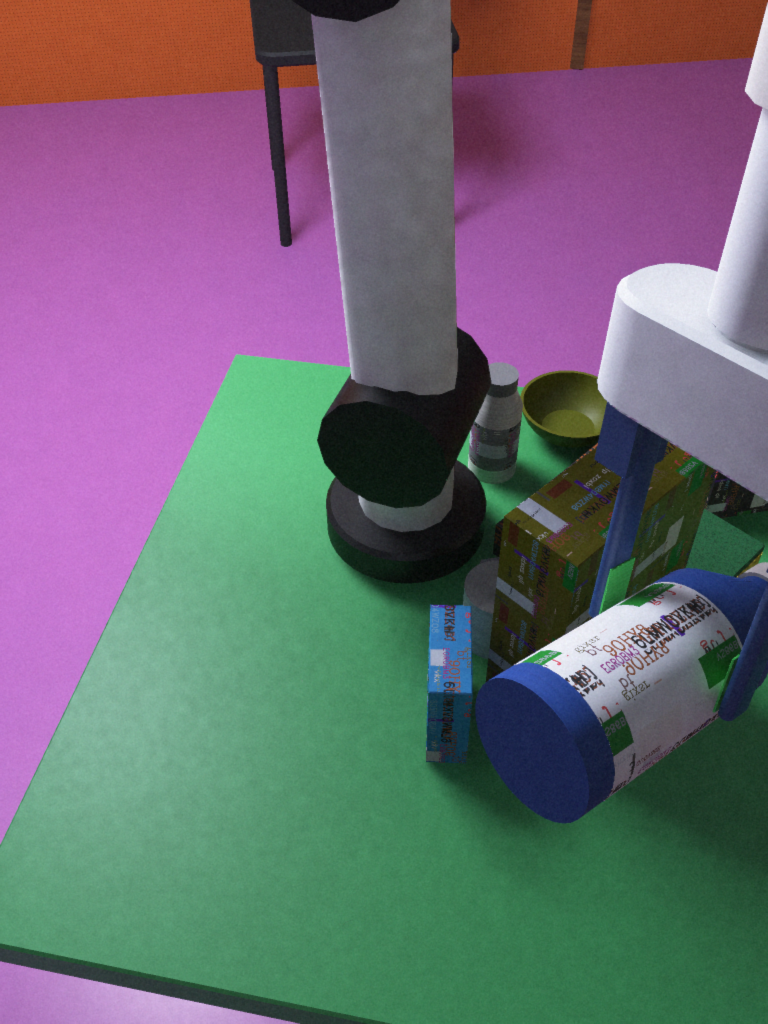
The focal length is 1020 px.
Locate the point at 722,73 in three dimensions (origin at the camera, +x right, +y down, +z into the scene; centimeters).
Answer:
(103.9, -134.5, 312.0)

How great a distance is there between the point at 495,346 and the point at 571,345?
16.3 centimetres

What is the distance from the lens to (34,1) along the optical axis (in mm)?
2814

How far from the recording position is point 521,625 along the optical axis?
64.9 centimetres

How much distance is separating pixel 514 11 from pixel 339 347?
1.475 meters

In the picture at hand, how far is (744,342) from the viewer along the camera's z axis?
0.346m

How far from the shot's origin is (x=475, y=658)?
76.4 cm

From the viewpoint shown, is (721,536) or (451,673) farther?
(721,536)

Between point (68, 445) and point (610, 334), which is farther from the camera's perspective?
point (68, 445)

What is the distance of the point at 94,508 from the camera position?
6.071ft

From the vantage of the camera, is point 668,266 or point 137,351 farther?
point 137,351

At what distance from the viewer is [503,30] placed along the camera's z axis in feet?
9.965

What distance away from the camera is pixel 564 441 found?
894mm

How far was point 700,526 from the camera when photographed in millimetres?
800

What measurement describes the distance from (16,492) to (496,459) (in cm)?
127.3

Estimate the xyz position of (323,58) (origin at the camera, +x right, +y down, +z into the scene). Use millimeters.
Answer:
(-34, -252, 564)

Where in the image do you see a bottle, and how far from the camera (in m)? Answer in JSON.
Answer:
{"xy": [497, 428], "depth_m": 0.847}

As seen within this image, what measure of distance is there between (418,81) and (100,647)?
466 millimetres
